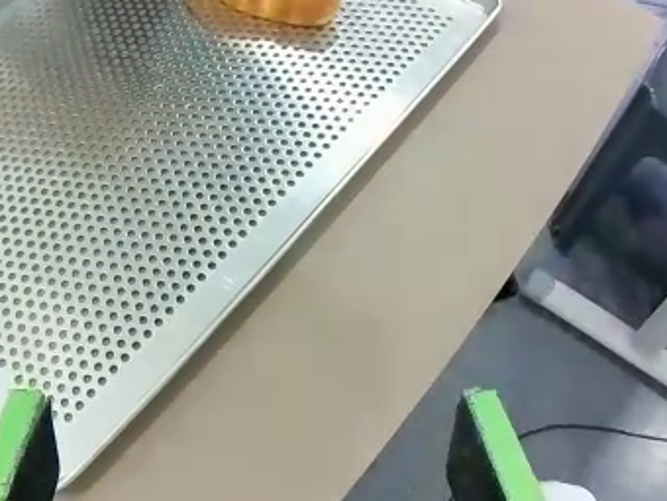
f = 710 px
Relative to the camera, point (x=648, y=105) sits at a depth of 1.030 m.
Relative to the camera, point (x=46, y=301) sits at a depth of 0.352 m.
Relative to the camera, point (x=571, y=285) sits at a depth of 1.336 m.
